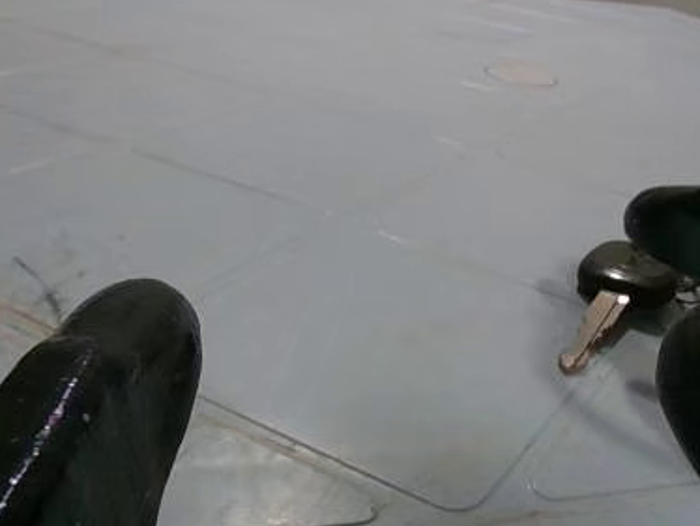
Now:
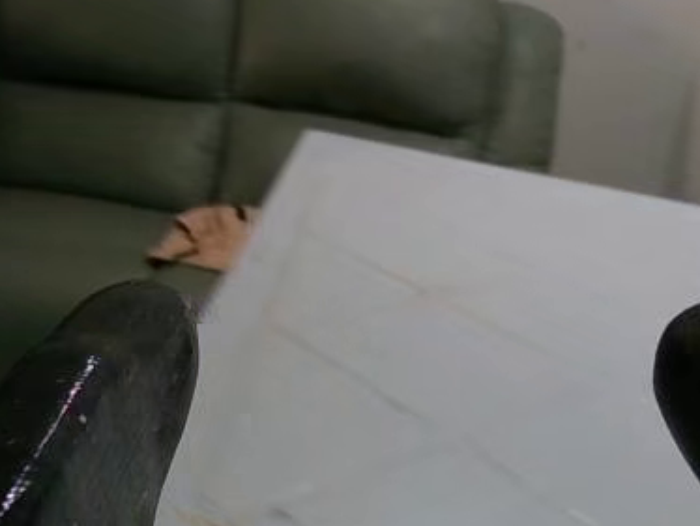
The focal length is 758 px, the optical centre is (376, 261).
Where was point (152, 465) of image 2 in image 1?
on the gripper
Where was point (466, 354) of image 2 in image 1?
[150, 90]
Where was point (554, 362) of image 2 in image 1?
[244, 88]
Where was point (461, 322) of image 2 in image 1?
[151, 69]
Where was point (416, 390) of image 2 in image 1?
[86, 116]
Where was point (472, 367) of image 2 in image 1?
[154, 98]
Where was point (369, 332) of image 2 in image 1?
[43, 81]
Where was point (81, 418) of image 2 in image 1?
on the gripper
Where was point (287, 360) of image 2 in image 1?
out of view
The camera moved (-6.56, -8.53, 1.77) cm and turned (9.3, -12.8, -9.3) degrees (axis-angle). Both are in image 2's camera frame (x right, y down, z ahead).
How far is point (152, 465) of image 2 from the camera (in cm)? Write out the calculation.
In image 1: it moves with the camera, so can't triangulate
Estimated depth ≈ 8.4 cm
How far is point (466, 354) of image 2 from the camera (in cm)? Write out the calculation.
In image 1: (150, 90)
Lens distortion: small
With the camera's turn undone = (150, 90) rotated by (-9.3, 12.8, 9.3) degrees = (347, 201)
Shift in y = 201 − 354 = -153 px
Pixels from centre = 201 − 261 = -60 px
Depth = (focal length × move down − pixels from centre × move ahead) ÷ shift = (758 × (-8.53) − (-60) × 1.77) ÷ (-153) = (-6465.74 − (-106.2)) ÷ (-153) = -6359.54 ÷ (-153) = 41.6 cm
